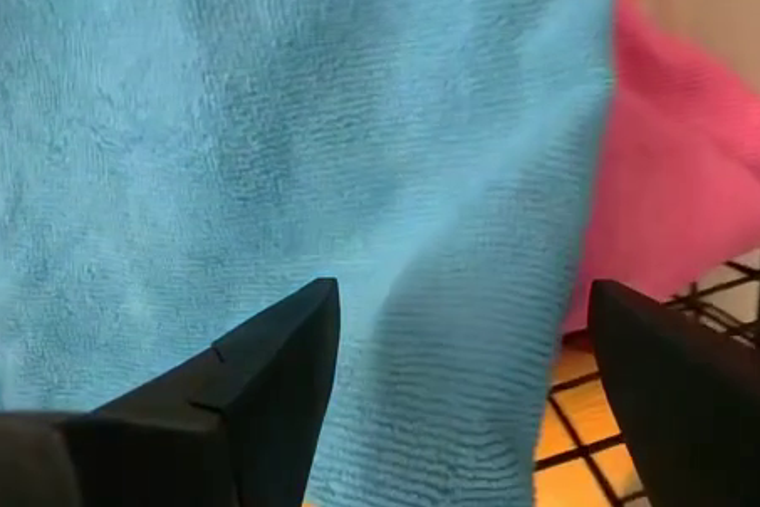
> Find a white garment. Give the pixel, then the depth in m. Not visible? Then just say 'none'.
none
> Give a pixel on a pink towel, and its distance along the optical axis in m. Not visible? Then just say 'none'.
(x=687, y=173), 0.155 metres
